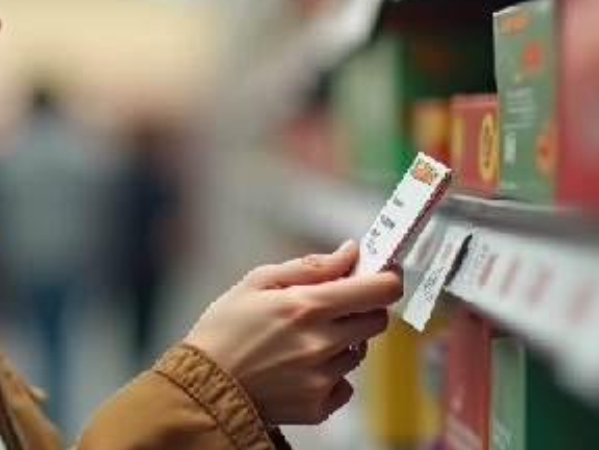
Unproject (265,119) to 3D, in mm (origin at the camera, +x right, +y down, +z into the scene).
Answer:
(-154, -473, 6137)

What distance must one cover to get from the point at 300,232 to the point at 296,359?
8.91 ft

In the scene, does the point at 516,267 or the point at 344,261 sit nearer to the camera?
the point at 516,267

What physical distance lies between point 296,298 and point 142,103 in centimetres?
1366

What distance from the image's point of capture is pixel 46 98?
21.9ft

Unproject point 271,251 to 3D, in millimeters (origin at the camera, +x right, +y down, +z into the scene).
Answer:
(-117, 106, 5631)

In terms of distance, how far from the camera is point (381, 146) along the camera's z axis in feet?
7.43

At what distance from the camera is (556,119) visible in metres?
1.02

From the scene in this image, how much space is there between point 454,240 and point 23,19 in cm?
1350

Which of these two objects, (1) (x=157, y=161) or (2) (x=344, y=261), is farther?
(1) (x=157, y=161)

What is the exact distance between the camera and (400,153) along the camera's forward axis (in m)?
2.16

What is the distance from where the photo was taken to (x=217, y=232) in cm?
1170

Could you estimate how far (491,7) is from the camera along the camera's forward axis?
2067 millimetres

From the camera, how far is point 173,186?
28.8ft

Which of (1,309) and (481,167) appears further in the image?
(1,309)

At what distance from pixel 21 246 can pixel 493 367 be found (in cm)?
560

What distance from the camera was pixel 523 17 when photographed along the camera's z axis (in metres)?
1.15

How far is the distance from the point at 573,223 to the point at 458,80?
3.98ft

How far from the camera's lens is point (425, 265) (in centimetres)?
137

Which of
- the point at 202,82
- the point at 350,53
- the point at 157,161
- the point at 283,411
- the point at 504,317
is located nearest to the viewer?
the point at 504,317

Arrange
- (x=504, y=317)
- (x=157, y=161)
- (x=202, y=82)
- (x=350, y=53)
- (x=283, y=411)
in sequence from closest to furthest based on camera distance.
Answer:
(x=504, y=317)
(x=283, y=411)
(x=350, y=53)
(x=157, y=161)
(x=202, y=82)

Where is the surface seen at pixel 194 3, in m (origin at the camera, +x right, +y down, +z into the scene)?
(-1.15, -2.44, 14.84)

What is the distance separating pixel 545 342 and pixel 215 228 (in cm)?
1137
